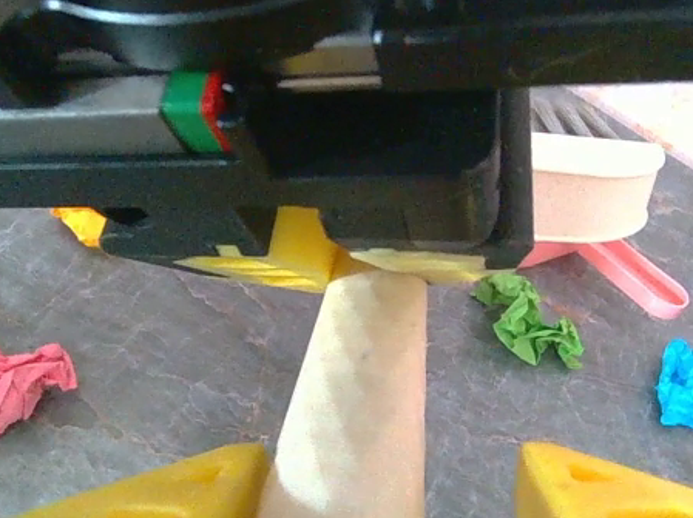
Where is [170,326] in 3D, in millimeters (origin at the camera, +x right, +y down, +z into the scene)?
(-90, 35, 321)

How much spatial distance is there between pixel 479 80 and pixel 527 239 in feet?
0.117

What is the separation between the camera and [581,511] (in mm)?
72

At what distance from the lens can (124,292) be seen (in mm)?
330

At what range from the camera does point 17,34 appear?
57mm

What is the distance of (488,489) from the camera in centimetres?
29.2

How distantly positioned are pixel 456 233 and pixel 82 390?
26.7 centimetres

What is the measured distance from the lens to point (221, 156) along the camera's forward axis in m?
0.060

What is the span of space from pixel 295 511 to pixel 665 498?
0.046 metres

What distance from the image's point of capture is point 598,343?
364 millimetres

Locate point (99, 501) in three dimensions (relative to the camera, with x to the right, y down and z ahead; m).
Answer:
(-0.031, 0.030, 0.078)

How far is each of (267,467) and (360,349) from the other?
22mm

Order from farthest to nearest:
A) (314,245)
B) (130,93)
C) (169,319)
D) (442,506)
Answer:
(169,319)
(442,506)
(314,245)
(130,93)

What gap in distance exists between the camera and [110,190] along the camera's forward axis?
67 mm

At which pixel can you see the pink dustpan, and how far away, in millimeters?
[635,284], 346 millimeters

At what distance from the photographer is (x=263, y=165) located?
0.061 meters

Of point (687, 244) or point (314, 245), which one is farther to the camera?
point (687, 244)

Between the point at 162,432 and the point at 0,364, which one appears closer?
the point at 0,364
